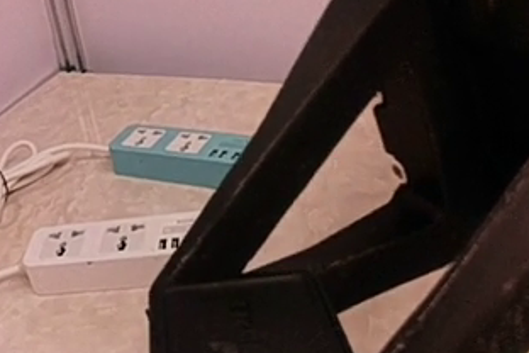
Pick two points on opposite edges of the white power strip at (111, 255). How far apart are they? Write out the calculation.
Real size ≈ 5.6 cm
Edges: (108, 220), (114, 290)
Apparent size = sqrt((114 - 108)^2 + (290 - 220)^2) = 70 px
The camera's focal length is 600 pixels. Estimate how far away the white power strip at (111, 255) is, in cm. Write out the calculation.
Depth = focal length * real size / apparent size = 600 * 5.6 / 70 = 48.0 cm
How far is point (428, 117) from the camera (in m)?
0.107
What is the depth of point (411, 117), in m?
0.110
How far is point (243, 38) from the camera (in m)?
0.786
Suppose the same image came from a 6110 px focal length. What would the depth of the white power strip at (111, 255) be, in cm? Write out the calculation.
Depth = focal length * real size / apparent size = 6110 * 5.6 / 70 = 488.8 cm
